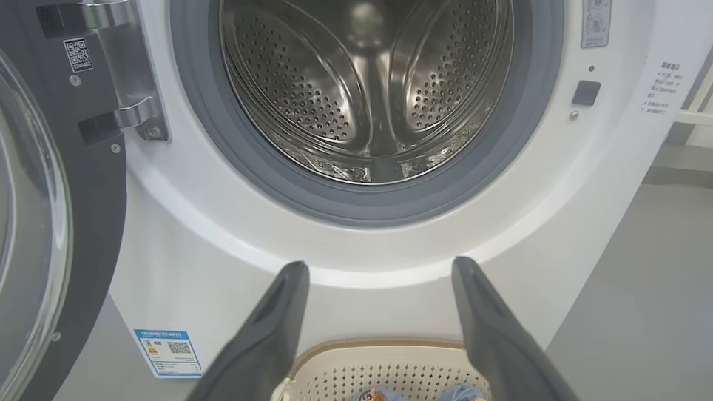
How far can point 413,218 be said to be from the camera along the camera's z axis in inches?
15.90

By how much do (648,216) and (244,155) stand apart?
1139mm

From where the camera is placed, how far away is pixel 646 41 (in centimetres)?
28.7

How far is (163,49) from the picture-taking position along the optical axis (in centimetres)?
28.8

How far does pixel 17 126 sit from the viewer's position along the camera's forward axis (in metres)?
0.225

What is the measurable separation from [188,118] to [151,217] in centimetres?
11.6

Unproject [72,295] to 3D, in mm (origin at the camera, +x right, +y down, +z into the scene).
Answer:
(-200, 67, 273)

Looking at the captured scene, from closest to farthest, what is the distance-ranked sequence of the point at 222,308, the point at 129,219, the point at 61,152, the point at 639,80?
1. the point at 61,152
2. the point at 639,80
3. the point at 129,219
4. the point at 222,308

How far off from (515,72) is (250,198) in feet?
0.922

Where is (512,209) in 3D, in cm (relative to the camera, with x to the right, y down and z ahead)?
(17.1, 1.0, 39.3)

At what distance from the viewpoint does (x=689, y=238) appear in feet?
2.986

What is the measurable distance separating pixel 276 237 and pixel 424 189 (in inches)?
6.61

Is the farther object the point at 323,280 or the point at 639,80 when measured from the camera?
the point at 323,280

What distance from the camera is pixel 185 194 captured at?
37.3cm

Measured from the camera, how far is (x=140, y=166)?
34.7 centimetres

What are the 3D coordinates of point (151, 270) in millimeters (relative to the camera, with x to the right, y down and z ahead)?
(-219, 76, 415)

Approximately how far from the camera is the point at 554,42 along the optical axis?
0.297 metres

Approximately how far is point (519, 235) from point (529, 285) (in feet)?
0.281

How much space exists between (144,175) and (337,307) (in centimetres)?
25.1

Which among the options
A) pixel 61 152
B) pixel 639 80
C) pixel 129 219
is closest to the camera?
pixel 61 152

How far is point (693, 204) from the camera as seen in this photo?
3.483ft

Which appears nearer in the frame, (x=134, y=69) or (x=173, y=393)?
(x=134, y=69)

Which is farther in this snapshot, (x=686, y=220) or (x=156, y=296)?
(x=686, y=220)
